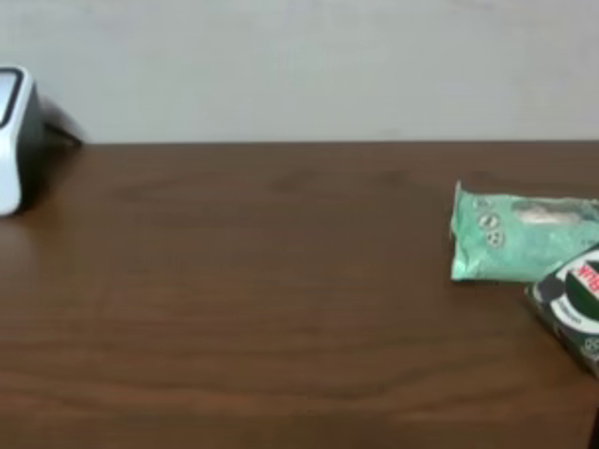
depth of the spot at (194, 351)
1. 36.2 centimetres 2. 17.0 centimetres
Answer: 1
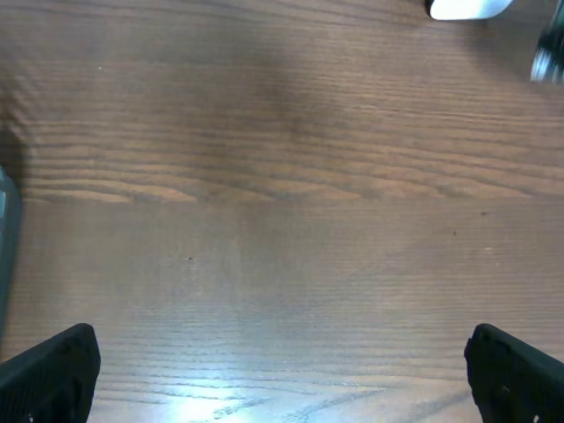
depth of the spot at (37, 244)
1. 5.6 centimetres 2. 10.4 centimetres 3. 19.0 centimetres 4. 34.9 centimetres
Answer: 4
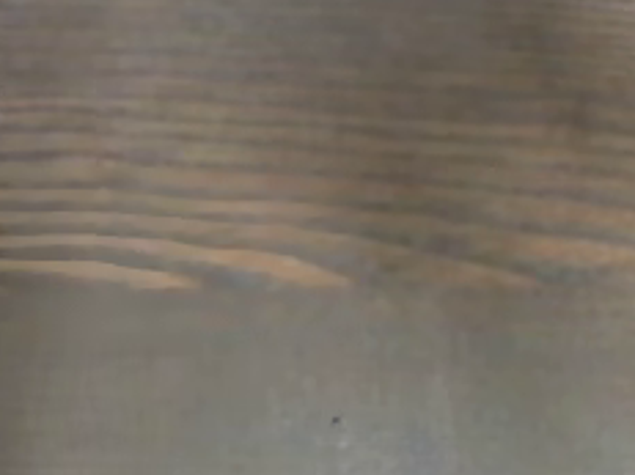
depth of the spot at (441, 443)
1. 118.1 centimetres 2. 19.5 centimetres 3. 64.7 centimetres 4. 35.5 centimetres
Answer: 4
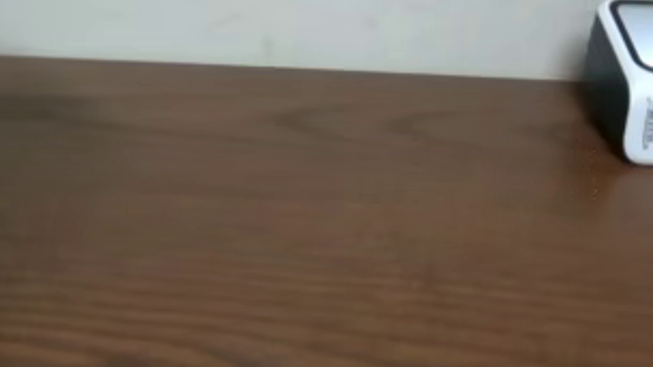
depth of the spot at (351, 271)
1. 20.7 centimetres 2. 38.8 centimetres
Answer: 2
